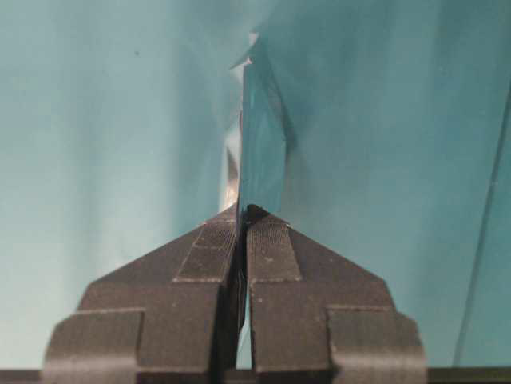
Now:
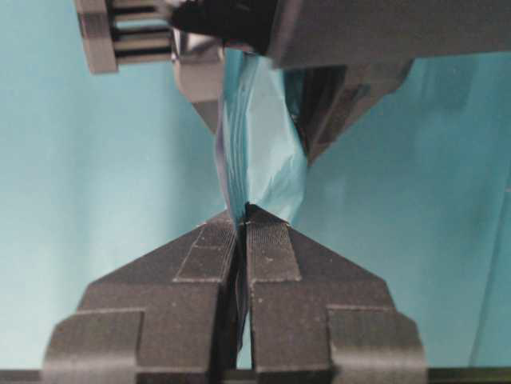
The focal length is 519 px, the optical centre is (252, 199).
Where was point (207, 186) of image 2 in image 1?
[210, 184]
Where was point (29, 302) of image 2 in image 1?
[39, 294]
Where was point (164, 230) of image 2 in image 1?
[168, 225]
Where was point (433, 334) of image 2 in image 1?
[425, 326]
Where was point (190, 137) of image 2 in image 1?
[193, 136]
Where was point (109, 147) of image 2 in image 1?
[116, 146]
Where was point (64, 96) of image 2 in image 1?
[73, 98]
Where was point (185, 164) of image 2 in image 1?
[189, 162]
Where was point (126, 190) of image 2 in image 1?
[132, 187]
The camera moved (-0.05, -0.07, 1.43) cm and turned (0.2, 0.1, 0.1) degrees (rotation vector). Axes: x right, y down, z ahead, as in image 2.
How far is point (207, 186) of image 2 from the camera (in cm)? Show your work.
Same point in image 1: (210, 184)
Lens distortion: small
Without the rotation = (210, 184) rotated by (-0.2, -0.1, -0.1) degrees = (209, 186)
Disparity in x = 209 - 207 = 2 px, too small to triangulate
Depth by eye: about 28.5 cm
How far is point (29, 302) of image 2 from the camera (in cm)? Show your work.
Same point in image 1: (39, 294)
Lens distortion: small
Without the rotation = (39, 294) rotated by (-0.2, -0.1, -0.1) degrees = (38, 296)
Disparity in x = 38 - 29 = 9 px, too small to triangulate
Depth by eye: about 30.9 cm
